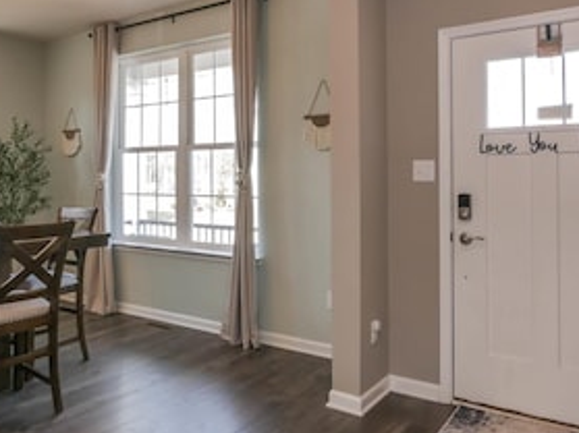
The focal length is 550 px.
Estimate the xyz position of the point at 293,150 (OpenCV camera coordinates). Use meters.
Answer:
(0.01, -0.50, 4.09)

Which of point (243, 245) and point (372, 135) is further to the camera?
point (243, 245)

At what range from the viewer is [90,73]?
522 centimetres

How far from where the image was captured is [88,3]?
171 inches

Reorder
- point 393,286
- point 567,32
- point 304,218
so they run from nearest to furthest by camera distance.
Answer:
point 567,32
point 393,286
point 304,218

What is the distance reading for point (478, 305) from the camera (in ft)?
10.3

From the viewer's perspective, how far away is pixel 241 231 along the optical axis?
4170 mm

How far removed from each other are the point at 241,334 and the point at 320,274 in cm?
77

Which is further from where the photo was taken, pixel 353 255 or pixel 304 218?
pixel 304 218

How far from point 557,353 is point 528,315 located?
0.70ft

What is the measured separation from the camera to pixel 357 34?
9.74ft

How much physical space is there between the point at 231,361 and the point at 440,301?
149cm

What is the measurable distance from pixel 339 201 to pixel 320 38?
1.44m

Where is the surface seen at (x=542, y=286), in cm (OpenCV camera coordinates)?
(126, 34, 297)

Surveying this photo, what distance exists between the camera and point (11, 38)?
5253 millimetres

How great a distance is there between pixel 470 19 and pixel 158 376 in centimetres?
279

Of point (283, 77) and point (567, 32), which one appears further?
point (283, 77)

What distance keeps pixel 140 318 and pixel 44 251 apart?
218cm

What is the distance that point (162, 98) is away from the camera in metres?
4.83

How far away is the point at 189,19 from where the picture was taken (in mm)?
4500

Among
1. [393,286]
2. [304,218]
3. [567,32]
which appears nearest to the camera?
[567,32]

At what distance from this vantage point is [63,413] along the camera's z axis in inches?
115

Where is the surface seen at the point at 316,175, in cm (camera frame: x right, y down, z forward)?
(17, -31, 399)
